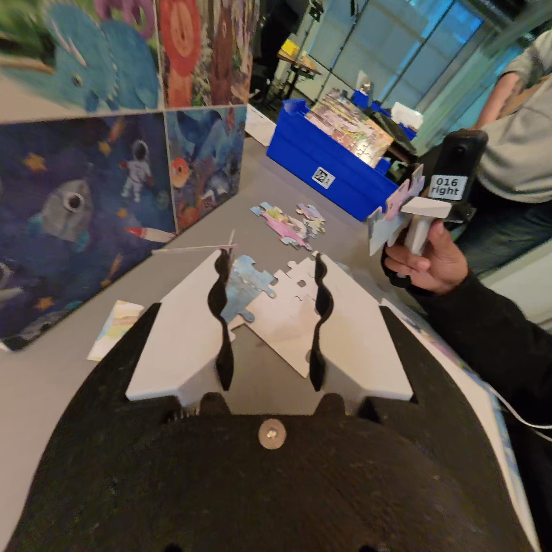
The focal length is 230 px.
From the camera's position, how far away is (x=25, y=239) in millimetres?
119

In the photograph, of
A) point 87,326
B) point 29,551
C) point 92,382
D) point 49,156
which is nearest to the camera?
point 29,551

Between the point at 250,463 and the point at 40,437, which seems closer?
the point at 250,463

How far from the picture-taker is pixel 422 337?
354 millimetres

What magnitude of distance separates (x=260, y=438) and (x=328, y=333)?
3.9 cm

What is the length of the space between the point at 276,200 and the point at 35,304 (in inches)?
13.27

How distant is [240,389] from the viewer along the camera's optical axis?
18.2cm

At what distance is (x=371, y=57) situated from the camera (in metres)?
4.785

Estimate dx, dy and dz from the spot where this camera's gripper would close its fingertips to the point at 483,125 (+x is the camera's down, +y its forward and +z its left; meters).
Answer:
(-0.555, 0.723, -0.785)

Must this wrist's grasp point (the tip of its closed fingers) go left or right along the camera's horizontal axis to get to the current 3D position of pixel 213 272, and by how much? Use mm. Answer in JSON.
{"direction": "left", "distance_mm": 30}

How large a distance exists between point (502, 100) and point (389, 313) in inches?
50.70

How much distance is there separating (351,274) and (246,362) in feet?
0.777

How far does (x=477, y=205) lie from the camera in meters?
0.919

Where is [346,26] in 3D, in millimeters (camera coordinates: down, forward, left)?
(-4958, 4609, -1399)

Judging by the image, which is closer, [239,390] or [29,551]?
[29,551]

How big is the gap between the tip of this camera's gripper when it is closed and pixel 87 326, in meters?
0.139

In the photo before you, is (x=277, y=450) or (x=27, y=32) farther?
(x=27, y=32)

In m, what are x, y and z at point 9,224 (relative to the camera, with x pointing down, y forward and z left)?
(-0.025, 0.111, 0.127)

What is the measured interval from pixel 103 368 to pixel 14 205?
10.5 centimetres

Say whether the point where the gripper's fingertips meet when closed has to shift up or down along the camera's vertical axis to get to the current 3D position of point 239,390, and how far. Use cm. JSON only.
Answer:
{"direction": "down", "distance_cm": 10.4}

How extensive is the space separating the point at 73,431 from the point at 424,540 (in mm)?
73

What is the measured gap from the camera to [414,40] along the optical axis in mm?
4498

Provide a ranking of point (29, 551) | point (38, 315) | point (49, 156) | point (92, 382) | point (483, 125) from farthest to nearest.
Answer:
point (483, 125)
point (38, 315)
point (49, 156)
point (92, 382)
point (29, 551)

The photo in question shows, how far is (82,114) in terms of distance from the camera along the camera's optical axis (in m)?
0.124

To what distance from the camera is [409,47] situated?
456.2 centimetres

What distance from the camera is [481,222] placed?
0.916 m

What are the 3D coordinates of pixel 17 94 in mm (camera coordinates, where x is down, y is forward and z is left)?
(-77, 98, 110)
